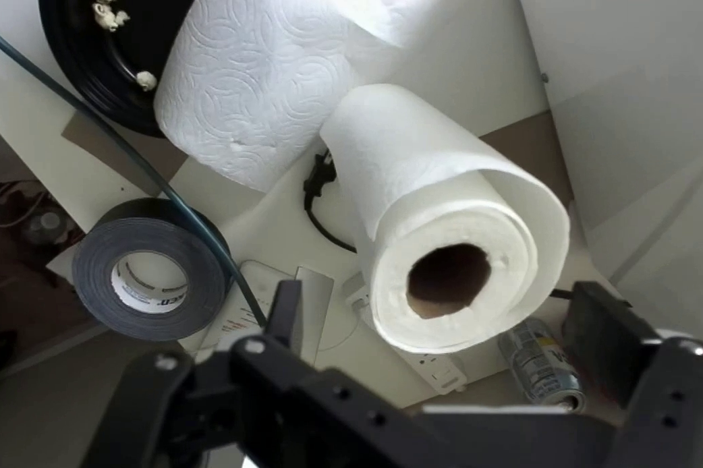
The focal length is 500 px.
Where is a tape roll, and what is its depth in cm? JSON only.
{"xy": [152, 277], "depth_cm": 54.9}
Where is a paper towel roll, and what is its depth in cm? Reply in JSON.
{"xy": [461, 233], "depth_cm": 23.4}
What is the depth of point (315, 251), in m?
0.549
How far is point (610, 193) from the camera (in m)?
0.430
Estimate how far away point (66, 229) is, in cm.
87.0
